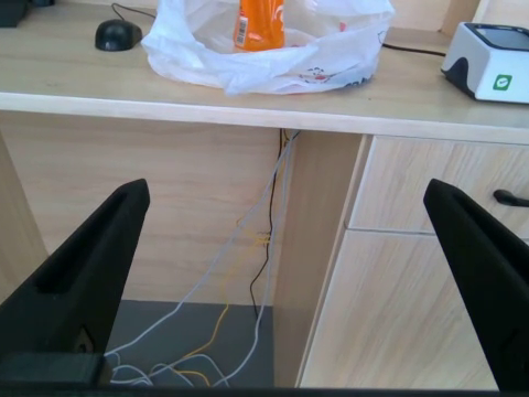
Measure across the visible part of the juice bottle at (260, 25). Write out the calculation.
Actual span ≈ 6.2 cm
Opposite edges: (236, 25), (283, 25)
Span in the image = 283 - 236 = 47 px
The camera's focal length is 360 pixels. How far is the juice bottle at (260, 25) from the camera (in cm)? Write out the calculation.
Depth = focal length · actual span / span in the image = 360 · 6.2 / 47 = 47.5 cm
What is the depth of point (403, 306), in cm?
56.2
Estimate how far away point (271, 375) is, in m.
1.112
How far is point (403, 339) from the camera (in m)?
0.606
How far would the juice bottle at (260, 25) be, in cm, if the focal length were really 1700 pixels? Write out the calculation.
Depth = focal length · actual span / span in the image = 1700 · 6.2 / 47 = 224.3 cm
